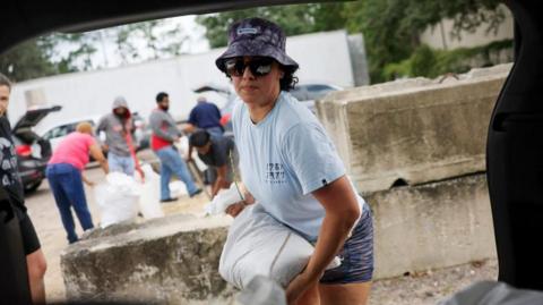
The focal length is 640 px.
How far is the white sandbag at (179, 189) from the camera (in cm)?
943.8
